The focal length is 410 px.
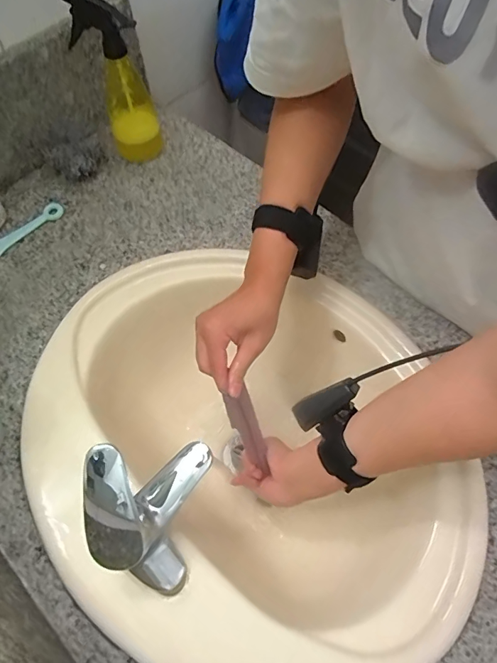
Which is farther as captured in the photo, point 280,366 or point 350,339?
point 280,366

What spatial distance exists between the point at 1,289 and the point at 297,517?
1.655 feet

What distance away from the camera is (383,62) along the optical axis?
11.75 inches

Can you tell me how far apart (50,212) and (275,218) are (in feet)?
1.21

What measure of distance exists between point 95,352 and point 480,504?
18.23 inches

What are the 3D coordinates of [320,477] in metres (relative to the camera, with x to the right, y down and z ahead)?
(0.071, 0.146, 0.410)

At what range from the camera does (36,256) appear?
1.912ft

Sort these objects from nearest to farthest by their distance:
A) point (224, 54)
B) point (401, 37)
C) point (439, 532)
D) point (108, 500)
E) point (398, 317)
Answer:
1. point (401, 37)
2. point (108, 500)
3. point (439, 532)
4. point (398, 317)
5. point (224, 54)

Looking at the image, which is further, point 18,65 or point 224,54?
point 224,54

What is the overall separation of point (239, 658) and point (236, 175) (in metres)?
0.61

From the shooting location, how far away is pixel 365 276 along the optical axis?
0.57m

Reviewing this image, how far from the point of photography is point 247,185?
0.64 m

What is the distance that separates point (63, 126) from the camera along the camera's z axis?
0.65 m

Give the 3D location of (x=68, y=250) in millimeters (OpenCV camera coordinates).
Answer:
(-258, -115, 586)

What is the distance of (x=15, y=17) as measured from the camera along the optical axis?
23.43 inches

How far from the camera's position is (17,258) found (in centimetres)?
58.1

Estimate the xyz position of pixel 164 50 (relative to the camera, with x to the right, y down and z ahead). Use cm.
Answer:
(-14.5, -47.8, 71.9)

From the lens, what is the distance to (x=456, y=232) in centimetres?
40.8

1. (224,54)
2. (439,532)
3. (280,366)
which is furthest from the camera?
(224,54)

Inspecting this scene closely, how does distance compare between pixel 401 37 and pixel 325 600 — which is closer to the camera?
pixel 401 37

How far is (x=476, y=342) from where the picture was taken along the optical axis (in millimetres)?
324

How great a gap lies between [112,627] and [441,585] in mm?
315

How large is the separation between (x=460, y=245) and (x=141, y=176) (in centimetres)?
47.1
